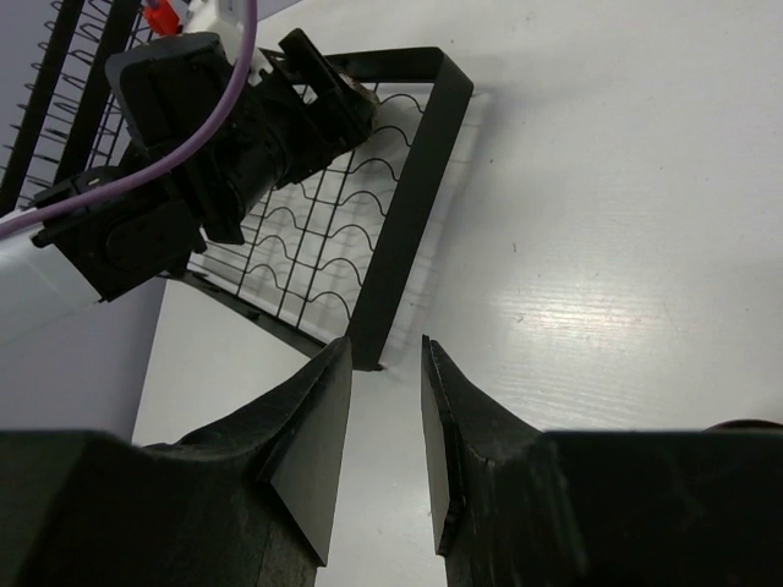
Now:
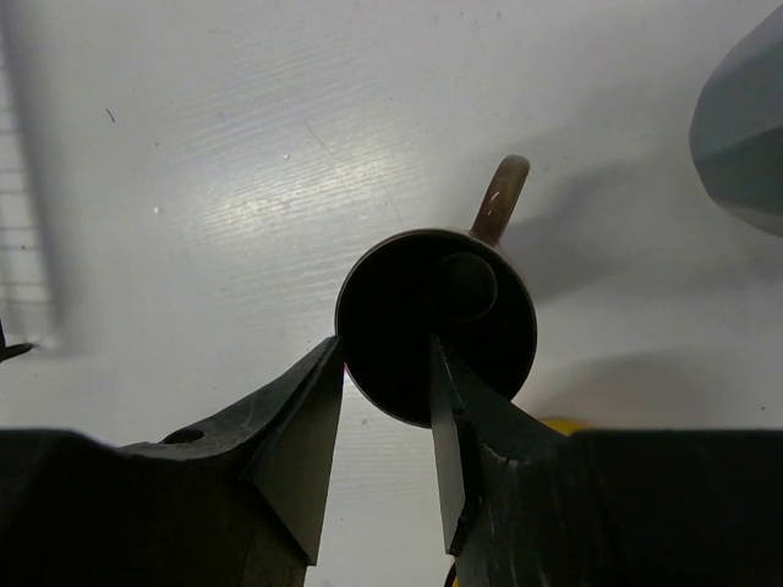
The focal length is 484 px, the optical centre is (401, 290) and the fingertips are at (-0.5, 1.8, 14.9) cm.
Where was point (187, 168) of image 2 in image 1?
[554, 299]
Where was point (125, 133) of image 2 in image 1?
[519, 261]
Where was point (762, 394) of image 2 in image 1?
out of view
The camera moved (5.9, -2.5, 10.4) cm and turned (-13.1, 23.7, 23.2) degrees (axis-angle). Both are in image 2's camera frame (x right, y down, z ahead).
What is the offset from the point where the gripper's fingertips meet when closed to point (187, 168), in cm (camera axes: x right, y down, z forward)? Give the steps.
Match in image 1: (554, 299)
Lens distortion: small
With the camera's turn undone = (554, 299) rotated by (13.1, -23.7, -23.2) degrees = (323, 169)
Parallax in x = 323 − 187 = 136 px
Pixels from centre = 323 − 401 = -78 px
Depth = (focal length × move right − pixels from centre × move ahead) ÷ parallax = (484 × 5.9 − (-78) × 10.4) ÷ 136 = (2855.6 − (-811.2)) ÷ 136 = 3666.8 ÷ 136 = 27.0 cm
Right of the camera = (x − centre x) × depth ÷ focal length = (187 − 401) × 27.0 ÷ 484 = -11.9 cm
Down from the camera = (y − centre y) × depth ÷ focal length = (168 − 290) × 27.0 ÷ 484 = -6.8 cm
Offset = (right, down, depth) − fingertips = (-11.9, -6.8, 27.0) − (-0.5, 1.8, 14.9) = (-11.4, -8.6, 12.1) cm
Between the fingers? no
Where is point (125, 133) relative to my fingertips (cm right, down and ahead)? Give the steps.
Match in image 1: (519, 261)
Lens distortion: small
With the camera's turn undone = (519, 261) rotated by (13.1, -23.7, -23.2) degrees = (276, 143)
Parallax in x = 276 − 125 = 151 px
Pixels from centre = 276 − 401 = -125 px
Depth = (focal length × move right − pixels from centre × move ahead) ÷ parallax = (484 × 5.9 − (-125) × 10.4) ÷ 151 = (2855.6 − (-1300)) ÷ 151 = 4155.6 ÷ 151 = 27.5 cm
Right of the camera ≈ -15.9 cm
Down from the camera ≈ -9.0 cm
Offset = (right, down, depth) − fingertips = (-15.9, -9.0, 27.5) − (-0.5, 1.8, 14.9) = (-15.4, -10.8, 12.6) cm
Between the fingers? no
